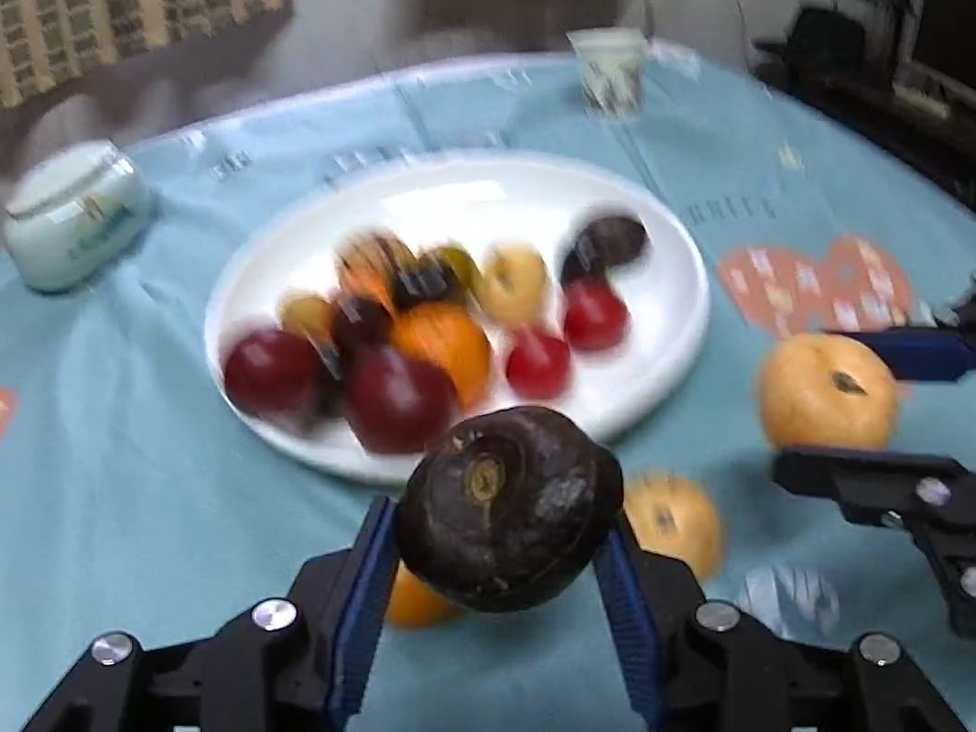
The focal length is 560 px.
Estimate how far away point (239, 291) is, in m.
0.287
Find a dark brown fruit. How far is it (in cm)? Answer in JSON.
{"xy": [511, 505], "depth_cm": 10.4}
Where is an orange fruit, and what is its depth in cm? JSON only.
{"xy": [439, 332], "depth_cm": 22.6}
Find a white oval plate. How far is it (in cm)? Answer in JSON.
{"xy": [475, 199], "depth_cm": 36.2}
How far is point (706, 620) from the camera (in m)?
0.075
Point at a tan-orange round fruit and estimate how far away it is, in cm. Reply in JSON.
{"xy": [826, 389], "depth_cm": 13.6}
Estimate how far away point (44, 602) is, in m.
0.173
